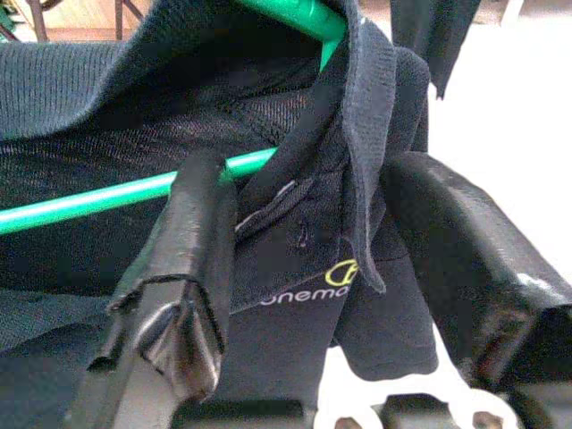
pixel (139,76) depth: 9.5cm
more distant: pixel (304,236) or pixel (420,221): pixel (304,236)
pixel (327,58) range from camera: 9.5cm
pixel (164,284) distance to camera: 5.8cm
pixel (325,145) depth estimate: 10.1cm
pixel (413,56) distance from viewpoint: 11.4cm
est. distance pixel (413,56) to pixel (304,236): 6.7cm
